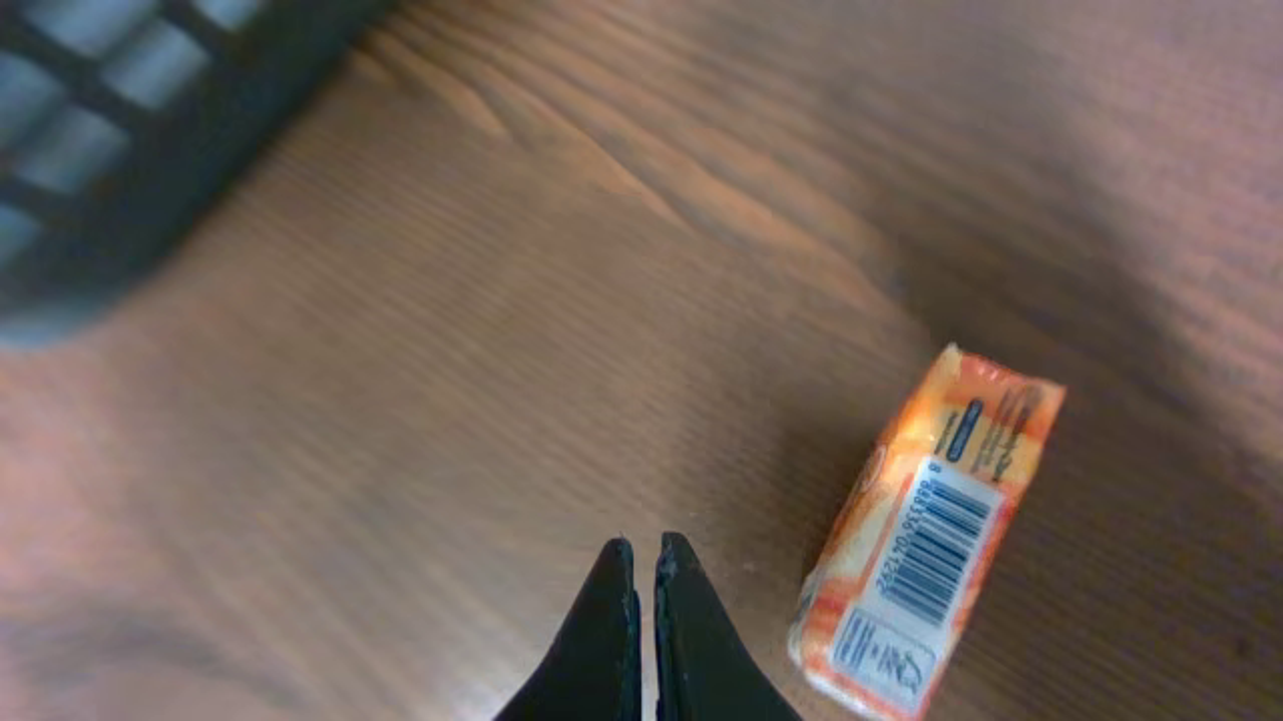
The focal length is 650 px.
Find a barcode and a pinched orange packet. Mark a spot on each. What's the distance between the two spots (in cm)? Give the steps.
Barcode: at (937, 533), depth ≈ 12.4 cm
Pinched orange packet: at (907, 557), depth ≈ 12.3 cm
Gap in the image plane ≈ 0.7 cm
Depth gap = 12.4 − 12.3 = 0.1 cm
Straight-line distance = √(gap in the image plane² + depth gap²) = √(0.7² + 0.1²) = 0.7 cm
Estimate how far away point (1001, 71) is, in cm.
22.1
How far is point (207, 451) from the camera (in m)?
0.21
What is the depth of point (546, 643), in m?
0.18
